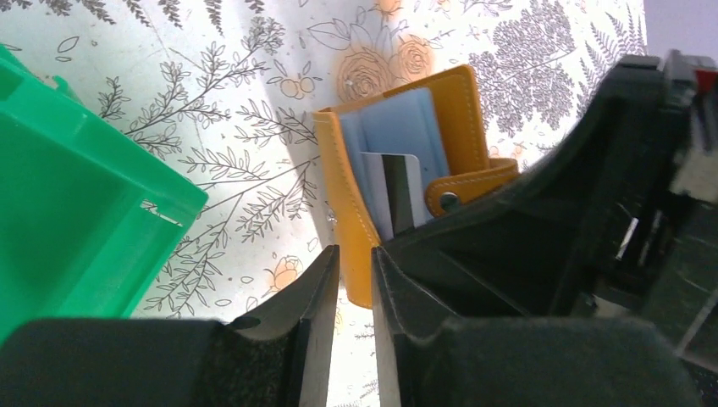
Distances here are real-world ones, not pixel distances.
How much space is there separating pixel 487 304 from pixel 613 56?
349 millimetres

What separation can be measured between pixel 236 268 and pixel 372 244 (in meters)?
0.07

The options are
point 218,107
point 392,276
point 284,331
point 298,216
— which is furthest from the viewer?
point 298,216

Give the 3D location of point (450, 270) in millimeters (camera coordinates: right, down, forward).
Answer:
(37, 26, 150)

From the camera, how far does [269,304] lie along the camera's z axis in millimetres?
87

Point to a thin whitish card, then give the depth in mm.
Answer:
(413, 182), 155 mm

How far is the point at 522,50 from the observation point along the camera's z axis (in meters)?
0.29

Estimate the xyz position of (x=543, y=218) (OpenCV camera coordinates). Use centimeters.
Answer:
(5.6, 0.3, 11.2)

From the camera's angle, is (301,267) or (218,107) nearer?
(218,107)

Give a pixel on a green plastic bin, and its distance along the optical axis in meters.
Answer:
(76, 195), 0.147 meters

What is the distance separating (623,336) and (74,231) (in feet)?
0.60

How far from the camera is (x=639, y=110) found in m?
0.08

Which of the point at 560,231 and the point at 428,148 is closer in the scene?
the point at 560,231

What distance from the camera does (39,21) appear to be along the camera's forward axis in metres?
0.14

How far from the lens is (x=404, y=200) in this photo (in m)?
0.16

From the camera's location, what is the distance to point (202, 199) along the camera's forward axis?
0.14 metres

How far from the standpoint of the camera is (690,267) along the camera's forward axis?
0.07 meters

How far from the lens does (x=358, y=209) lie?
16.9 cm

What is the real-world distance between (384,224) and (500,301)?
61mm
